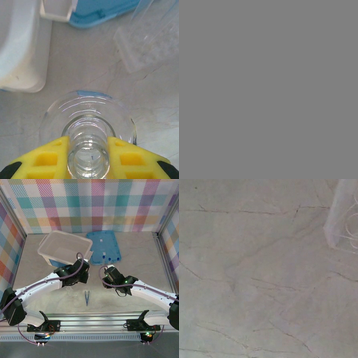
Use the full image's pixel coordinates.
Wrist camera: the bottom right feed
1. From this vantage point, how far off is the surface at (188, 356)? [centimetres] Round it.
22
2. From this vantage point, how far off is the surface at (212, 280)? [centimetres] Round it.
23
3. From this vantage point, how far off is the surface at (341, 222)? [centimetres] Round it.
21
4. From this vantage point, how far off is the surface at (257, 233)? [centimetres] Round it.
23
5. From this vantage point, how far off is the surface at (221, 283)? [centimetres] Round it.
22
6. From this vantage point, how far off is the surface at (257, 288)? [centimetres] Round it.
22
